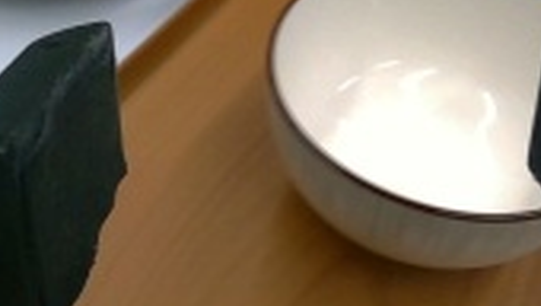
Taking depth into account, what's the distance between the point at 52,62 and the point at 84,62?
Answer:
0.4cm
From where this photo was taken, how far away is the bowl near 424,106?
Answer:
26.7cm
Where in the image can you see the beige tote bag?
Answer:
no beige tote bag in view
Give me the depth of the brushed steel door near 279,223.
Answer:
not in the image
